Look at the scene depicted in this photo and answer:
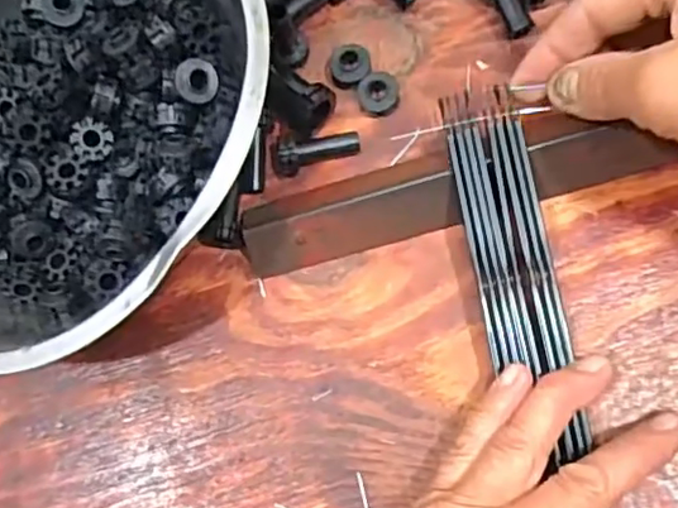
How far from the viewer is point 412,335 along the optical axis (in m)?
0.32

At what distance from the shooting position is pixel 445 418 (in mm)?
306

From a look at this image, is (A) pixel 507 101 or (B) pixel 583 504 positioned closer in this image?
(B) pixel 583 504

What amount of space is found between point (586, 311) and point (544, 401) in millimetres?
54

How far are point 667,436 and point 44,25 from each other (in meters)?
0.32

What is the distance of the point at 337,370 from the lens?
31.4 centimetres

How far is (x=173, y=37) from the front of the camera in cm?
31.7

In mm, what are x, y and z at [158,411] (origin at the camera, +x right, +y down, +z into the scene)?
(-83, 73, 317)

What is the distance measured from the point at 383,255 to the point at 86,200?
13.7 centimetres

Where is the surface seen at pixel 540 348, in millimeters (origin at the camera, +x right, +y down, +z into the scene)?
(82, 40, 296)

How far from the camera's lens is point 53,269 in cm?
32.1

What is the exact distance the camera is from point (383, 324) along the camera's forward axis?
0.32 m

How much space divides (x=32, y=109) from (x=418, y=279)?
18.8cm

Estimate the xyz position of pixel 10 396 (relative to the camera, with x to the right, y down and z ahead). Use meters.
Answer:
(-0.156, 0.068, 0.323)

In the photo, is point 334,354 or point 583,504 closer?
point 583,504

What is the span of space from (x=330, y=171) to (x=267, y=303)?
6.8cm

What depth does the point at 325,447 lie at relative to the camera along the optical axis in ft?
1.01

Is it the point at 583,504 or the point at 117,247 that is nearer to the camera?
the point at 583,504

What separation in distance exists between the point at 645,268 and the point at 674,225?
22 millimetres

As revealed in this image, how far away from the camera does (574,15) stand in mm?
291

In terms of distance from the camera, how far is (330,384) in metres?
0.31
